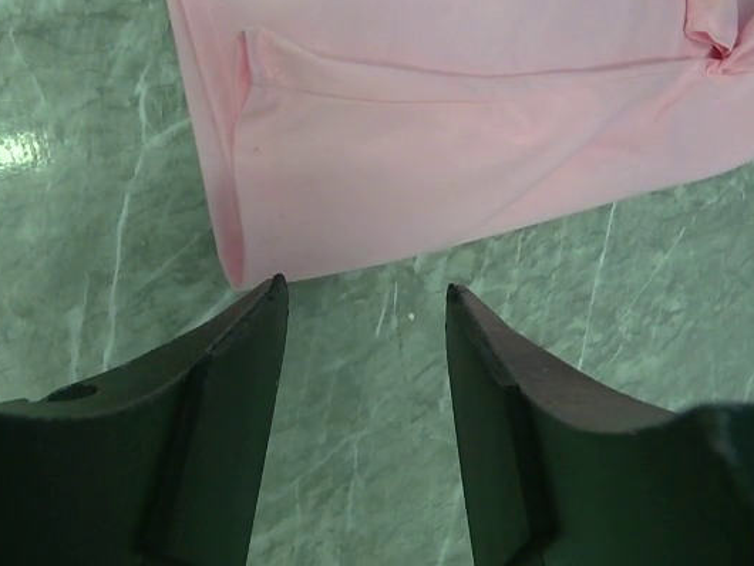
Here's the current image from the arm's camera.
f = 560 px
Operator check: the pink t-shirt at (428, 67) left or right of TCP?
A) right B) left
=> A
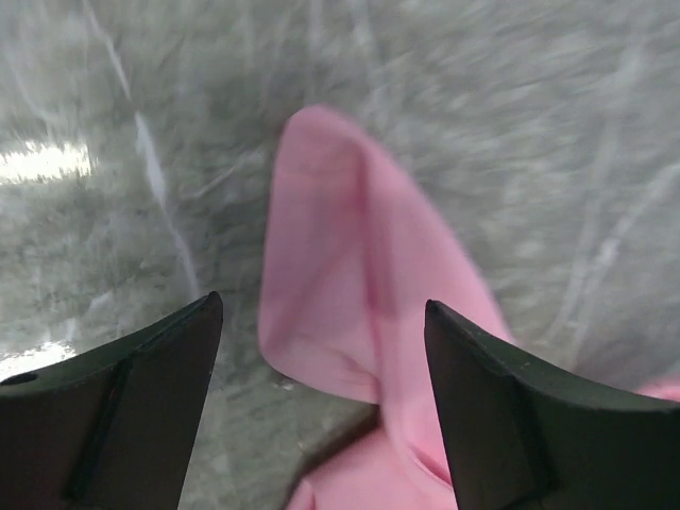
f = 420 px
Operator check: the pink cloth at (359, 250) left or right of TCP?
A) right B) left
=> A
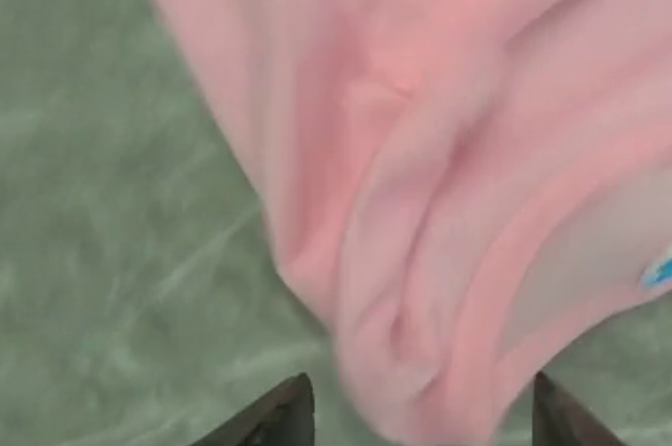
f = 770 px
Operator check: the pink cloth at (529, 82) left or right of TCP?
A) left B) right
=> B
